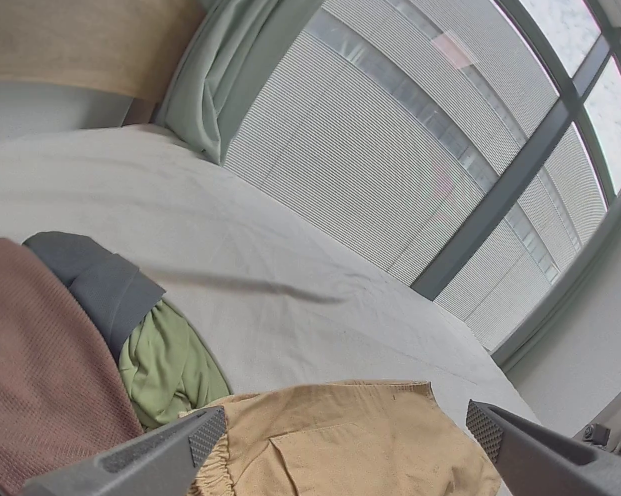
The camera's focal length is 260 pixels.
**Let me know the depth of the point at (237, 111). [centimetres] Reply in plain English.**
The distance between the lens and the point at (237, 111) is 92.6 cm.

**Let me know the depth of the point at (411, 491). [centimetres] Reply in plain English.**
The distance between the lens and the point at (411, 491) is 19.3 cm.

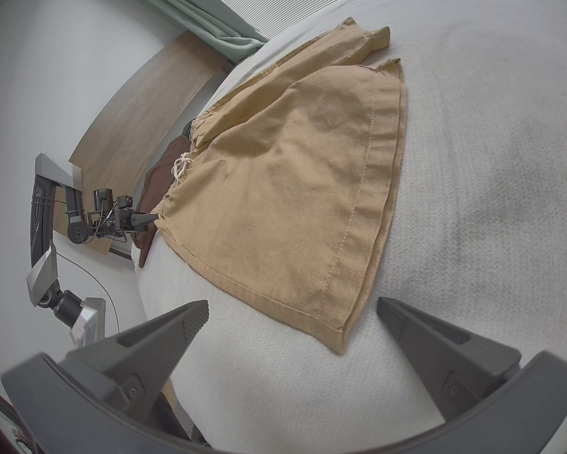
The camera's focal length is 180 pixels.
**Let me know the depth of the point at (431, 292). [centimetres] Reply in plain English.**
The distance between the lens and the point at (431, 292) is 6.2 cm.

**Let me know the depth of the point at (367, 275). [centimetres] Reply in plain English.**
The distance between the lens and the point at (367, 275) is 8.5 cm.

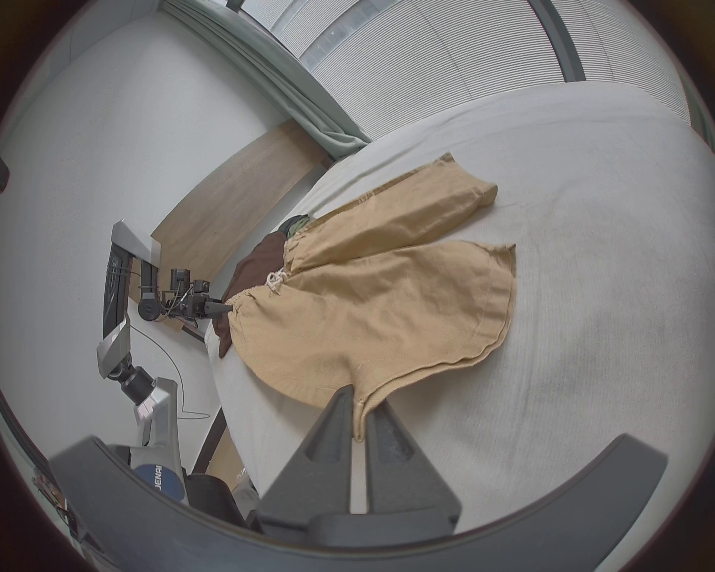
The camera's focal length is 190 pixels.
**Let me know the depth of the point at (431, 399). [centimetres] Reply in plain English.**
The distance between the lens and the point at (431, 399) is 13.4 cm.

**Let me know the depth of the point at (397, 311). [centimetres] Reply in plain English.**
The distance between the lens and the point at (397, 311) is 19.4 cm.

